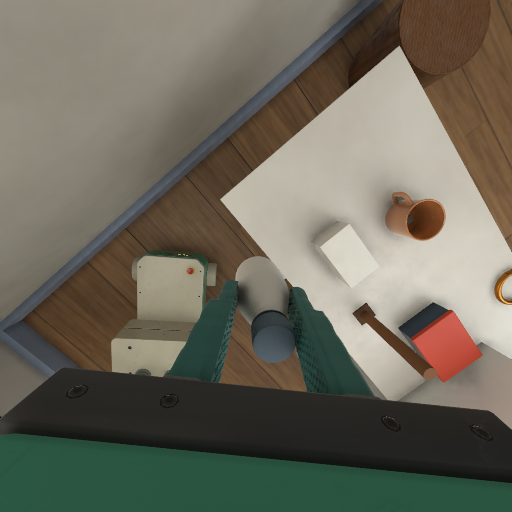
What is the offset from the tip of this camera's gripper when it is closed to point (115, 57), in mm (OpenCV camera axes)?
(-267, -403, 248)

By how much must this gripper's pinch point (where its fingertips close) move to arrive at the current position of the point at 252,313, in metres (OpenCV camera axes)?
(-0.009, 0.006, -0.035)

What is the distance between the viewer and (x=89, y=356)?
162.3cm

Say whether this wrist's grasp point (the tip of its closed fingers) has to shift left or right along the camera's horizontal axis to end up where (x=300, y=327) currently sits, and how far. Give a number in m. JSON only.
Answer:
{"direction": "right", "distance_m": 0.021}

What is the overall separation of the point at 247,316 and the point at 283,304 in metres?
0.028

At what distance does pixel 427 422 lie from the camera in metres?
0.066

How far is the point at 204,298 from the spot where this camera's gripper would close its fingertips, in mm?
1278

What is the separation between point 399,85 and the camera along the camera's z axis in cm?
59.6

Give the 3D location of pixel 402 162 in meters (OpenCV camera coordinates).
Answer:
(0.383, -0.244, 0.637)

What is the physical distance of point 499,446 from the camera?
0.200 feet

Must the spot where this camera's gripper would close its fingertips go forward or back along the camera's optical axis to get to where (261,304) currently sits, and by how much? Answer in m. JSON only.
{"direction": "back", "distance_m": 0.035}

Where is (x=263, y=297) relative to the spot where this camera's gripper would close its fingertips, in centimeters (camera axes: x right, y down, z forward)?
(-0.1, -0.5, -2.9)

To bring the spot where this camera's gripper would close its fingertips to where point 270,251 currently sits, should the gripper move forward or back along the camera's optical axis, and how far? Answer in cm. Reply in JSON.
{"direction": "forward", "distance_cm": 46.0}

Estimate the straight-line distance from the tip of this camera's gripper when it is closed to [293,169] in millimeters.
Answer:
497

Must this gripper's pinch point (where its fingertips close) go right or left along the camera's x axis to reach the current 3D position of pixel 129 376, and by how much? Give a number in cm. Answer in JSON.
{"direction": "left", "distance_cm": 4.3}

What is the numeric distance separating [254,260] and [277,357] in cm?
11.5

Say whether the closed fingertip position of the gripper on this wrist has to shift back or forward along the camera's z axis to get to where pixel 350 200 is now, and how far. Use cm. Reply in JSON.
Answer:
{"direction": "forward", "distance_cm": 44.5}

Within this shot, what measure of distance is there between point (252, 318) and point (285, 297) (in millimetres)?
35

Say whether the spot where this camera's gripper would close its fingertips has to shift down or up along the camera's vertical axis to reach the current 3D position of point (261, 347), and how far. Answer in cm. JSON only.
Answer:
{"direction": "down", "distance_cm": 1.9}

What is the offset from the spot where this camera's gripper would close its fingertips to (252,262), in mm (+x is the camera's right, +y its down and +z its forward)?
(-9, -28, 33)
